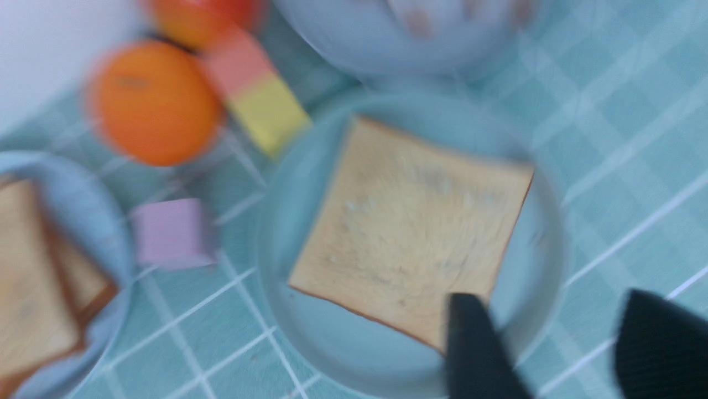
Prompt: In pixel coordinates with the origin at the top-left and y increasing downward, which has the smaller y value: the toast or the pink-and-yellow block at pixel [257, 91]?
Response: The pink-and-yellow block.

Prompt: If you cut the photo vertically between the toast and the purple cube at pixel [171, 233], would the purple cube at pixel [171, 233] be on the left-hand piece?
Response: Yes.

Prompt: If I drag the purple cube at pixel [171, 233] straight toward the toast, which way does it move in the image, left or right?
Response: Right.

